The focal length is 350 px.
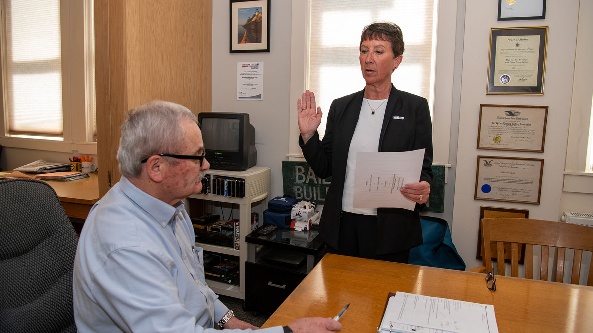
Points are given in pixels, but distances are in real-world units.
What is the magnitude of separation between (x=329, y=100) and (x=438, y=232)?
1.27 meters

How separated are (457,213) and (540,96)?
93 centimetres

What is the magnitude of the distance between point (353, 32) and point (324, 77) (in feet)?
1.31

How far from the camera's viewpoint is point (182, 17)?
2.82m

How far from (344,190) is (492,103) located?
1407 millimetres

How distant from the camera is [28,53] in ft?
13.9

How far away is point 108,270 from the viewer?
0.84 meters

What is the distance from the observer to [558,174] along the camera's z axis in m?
2.32

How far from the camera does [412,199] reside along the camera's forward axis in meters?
1.44

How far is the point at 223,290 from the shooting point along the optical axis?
8.94 ft

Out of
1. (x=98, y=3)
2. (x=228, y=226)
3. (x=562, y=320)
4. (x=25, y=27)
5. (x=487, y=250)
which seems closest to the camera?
(x=562, y=320)

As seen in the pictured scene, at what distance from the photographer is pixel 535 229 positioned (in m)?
1.54

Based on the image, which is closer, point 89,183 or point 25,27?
point 89,183

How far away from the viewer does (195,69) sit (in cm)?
299

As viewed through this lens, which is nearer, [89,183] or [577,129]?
[577,129]

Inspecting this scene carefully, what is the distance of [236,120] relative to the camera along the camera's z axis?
8.81 ft

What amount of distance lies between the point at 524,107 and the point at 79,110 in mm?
4193

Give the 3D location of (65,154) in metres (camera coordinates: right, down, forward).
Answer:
(-2.61, -0.14, 4.01)

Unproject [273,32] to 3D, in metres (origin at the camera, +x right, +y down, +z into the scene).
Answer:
(-0.19, -1.10, 2.92)

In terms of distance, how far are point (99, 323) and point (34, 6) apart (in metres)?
4.65

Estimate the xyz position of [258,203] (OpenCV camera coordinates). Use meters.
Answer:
(-0.32, 0.32, 3.03)

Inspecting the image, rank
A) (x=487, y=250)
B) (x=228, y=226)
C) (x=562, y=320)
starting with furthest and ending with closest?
(x=228, y=226) → (x=487, y=250) → (x=562, y=320)

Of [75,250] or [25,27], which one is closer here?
[75,250]
